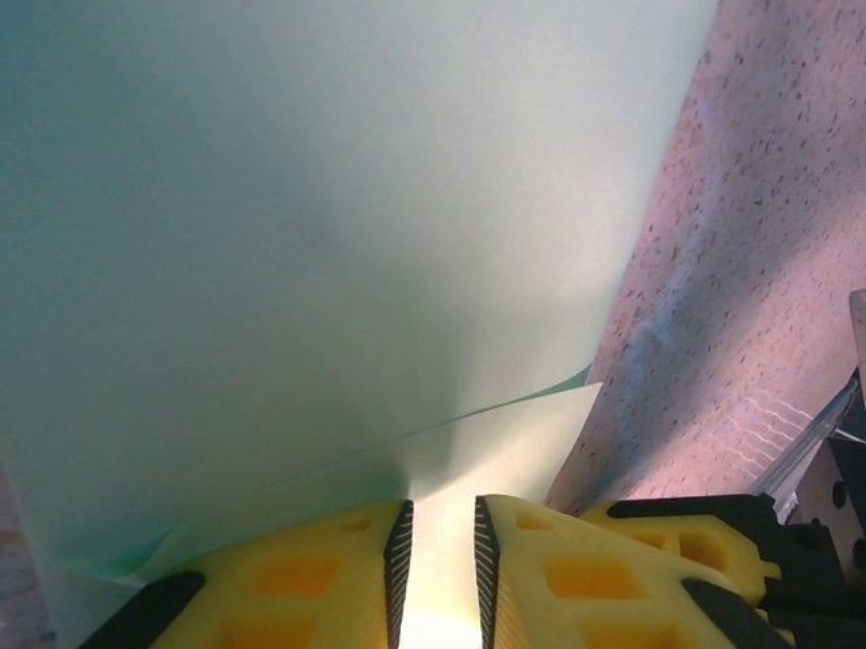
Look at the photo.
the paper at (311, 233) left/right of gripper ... left
